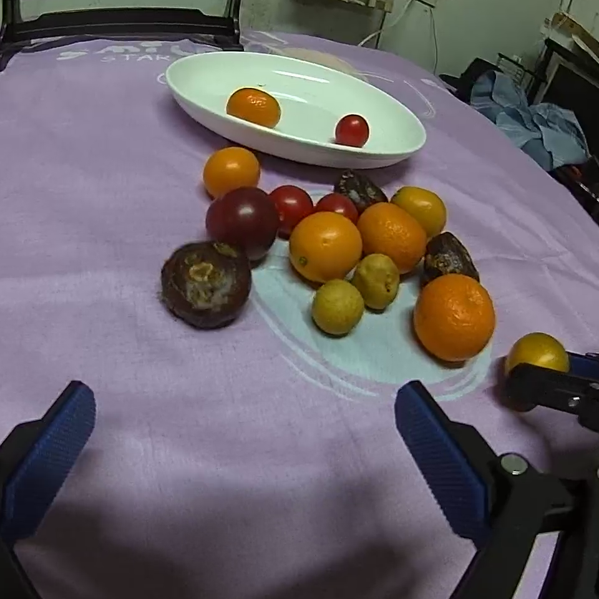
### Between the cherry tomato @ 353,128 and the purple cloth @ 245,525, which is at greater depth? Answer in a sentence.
Of the cherry tomato @ 353,128 and the purple cloth @ 245,525, the more remote from the camera is the cherry tomato.

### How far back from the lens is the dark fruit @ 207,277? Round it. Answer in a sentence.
Relative to the camera, the dark fruit @ 207,277 sits at a depth of 17 cm.

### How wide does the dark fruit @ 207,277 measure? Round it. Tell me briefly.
Measured across, the dark fruit @ 207,277 comes to 4 cm.

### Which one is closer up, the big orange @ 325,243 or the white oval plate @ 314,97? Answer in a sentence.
Depth-wise, of the big orange @ 325,243 and the white oval plate @ 314,97, the nearer is the big orange.

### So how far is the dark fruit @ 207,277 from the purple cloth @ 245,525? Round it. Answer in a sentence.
Going straight from the dark fruit @ 207,277 to the purple cloth @ 245,525 covers 10 cm.

